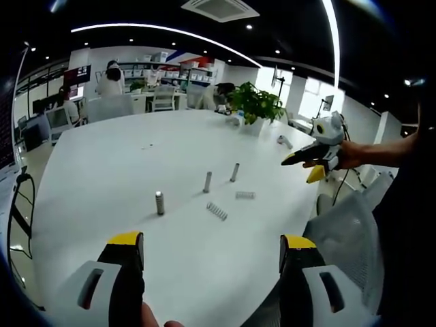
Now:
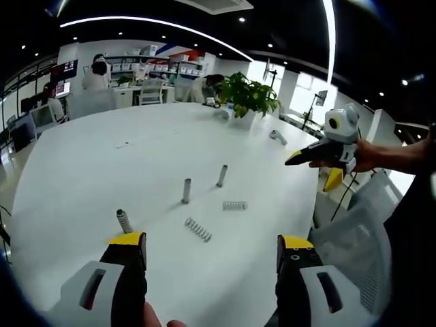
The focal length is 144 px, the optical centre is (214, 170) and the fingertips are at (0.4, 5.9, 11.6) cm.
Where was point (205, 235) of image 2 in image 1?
[223, 215]
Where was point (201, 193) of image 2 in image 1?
[218, 186]
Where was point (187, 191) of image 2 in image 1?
[208, 183]
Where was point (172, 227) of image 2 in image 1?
[195, 209]
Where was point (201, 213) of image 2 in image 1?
[218, 200]
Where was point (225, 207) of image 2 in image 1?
[237, 196]
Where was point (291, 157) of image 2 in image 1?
[287, 158]
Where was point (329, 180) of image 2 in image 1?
[310, 175]
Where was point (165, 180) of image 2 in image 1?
[185, 176]
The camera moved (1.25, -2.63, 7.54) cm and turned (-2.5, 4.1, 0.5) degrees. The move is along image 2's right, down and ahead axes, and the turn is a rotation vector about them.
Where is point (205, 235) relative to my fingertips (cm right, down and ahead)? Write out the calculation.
Match in image 1: (223, 215)
Lens distortion: too large to triangulate
Estimated depth ≈ 23.1 cm
Right of the camera ≈ -1.5 cm
Down from the camera ≈ 11.4 cm
Offset = (right, down, depth) - fingertips = (-1.5, 11.4, 23.1) - (0.4, 5.9, 11.6) = (-1.9, 5.5, 11.5) cm
Would closing now pinch that exact spot? no
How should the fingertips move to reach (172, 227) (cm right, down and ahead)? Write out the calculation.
Match in image 1: (195, 209)
Lens distortion: too large to triangulate
Estimated depth ≈ 23.2 cm
Right of the camera ≈ -7.3 cm
Down from the camera ≈ 10.0 cm
Offset = (right, down, depth) - fingertips = (-7.3, 10.0, 23.2) - (0.4, 5.9, 11.6) = (-7.7, 4.1, 11.6) cm
Would closing now pinch that exact spot? no
